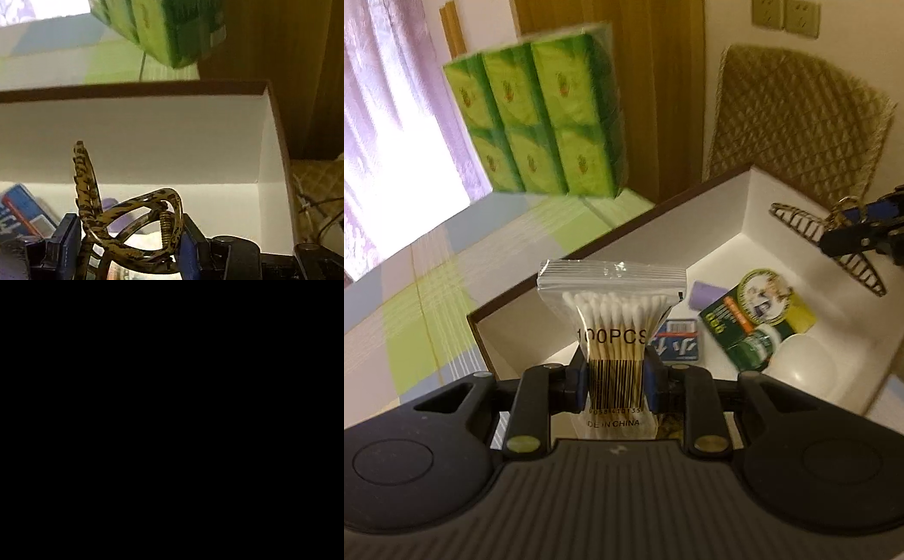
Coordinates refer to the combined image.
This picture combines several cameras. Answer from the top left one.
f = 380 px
Measured from the camera, the spot at pixel (53, 141) is 32 cm away.
Measured from the camera, the spot at pixel (304, 16) is 64 cm away.
Measured from the camera, the spot at pixel (339, 230) is 57 cm away.
Measured from the camera, the spot at pixel (248, 105) is 28 cm away.
Measured from the camera, the spot at pixel (326, 223) is 60 cm away.
Measured from the camera, the spot at pixel (133, 187) is 35 cm away.
The spot at pixel (239, 153) sits 31 cm from the camera.
The spot at pixel (248, 105) and the spot at pixel (339, 230) are 40 cm apart.
